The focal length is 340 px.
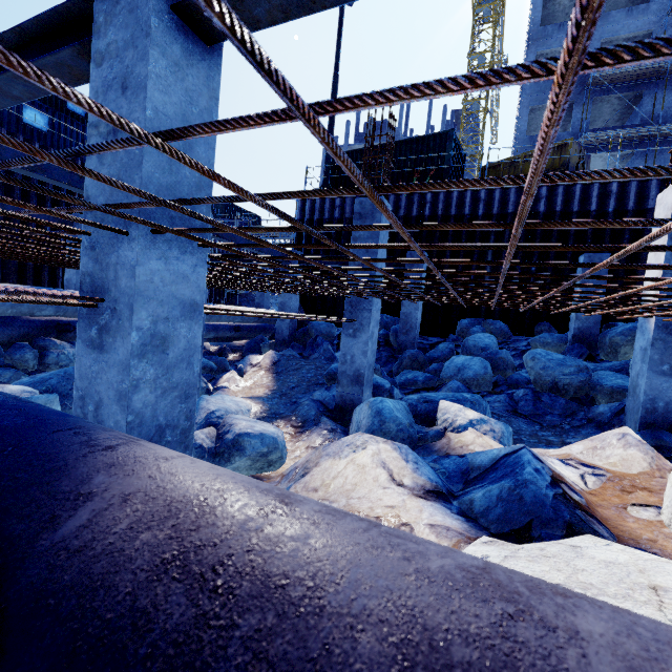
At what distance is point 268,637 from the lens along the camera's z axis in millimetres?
431

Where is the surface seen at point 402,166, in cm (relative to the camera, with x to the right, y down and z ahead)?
(302, -767, 1520)

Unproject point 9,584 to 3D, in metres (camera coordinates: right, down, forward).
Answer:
(-0.52, 0.40, 0.54)

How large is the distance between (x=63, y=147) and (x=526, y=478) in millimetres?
22249

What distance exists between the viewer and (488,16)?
3675 centimetres

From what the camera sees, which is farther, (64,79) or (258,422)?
(258,422)

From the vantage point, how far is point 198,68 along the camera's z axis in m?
2.47

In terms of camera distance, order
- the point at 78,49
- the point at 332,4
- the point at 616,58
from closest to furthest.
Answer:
the point at 616,58
the point at 332,4
the point at 78,49

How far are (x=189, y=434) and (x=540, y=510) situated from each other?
2.66 meters

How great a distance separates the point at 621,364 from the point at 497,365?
98.6 inches

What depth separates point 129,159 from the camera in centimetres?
221

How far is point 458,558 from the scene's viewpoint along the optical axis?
1.92 feet

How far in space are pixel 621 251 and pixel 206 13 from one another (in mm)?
1806

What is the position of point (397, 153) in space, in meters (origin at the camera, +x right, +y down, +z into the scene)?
(2.80, -8.31, 15.34)

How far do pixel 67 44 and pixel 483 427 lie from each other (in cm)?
602

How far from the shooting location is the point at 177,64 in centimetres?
231

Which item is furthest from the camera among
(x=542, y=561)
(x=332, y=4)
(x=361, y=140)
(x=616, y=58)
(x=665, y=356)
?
(x=361, y=140)

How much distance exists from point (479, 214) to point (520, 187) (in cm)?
162

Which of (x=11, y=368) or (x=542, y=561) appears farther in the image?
(x=11, y=368)

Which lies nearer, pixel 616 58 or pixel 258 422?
pixel 616 58

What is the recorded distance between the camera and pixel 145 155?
7.14 ft

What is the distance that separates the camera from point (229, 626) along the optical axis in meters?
0.45

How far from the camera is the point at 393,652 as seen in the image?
0.41 meters
